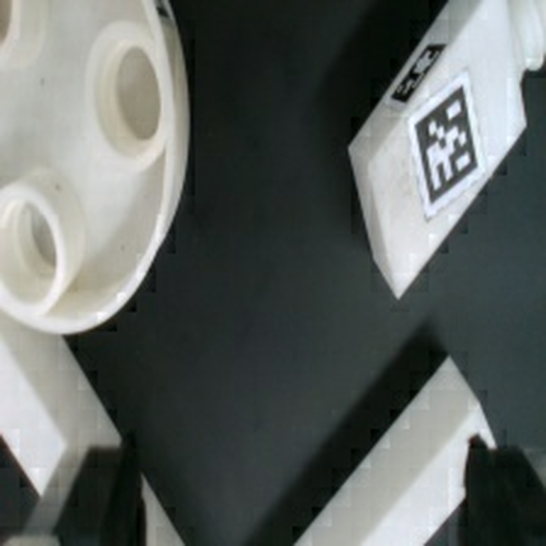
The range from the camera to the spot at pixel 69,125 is 168mm.
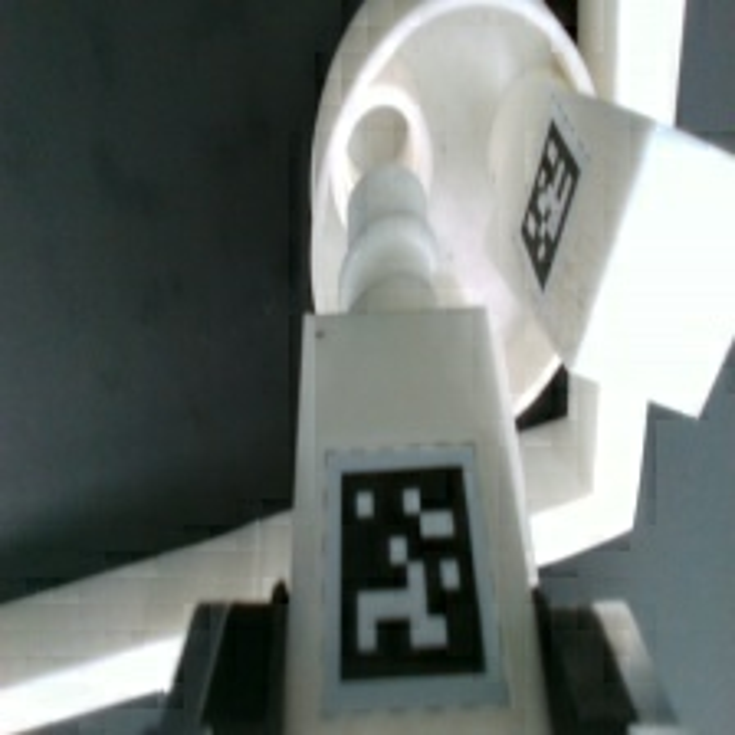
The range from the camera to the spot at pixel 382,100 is 168mm.
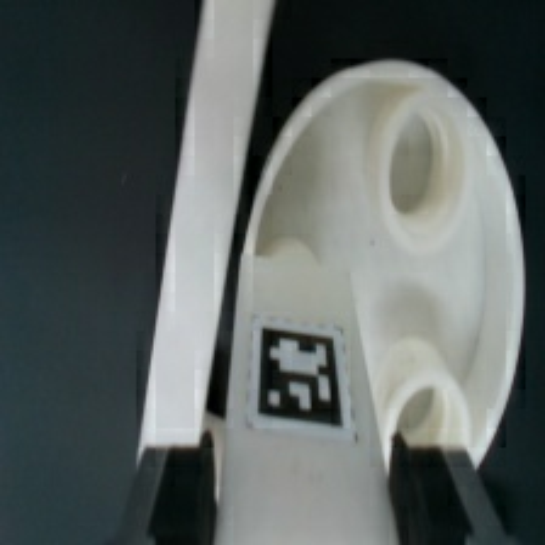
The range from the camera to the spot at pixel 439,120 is 139mm.
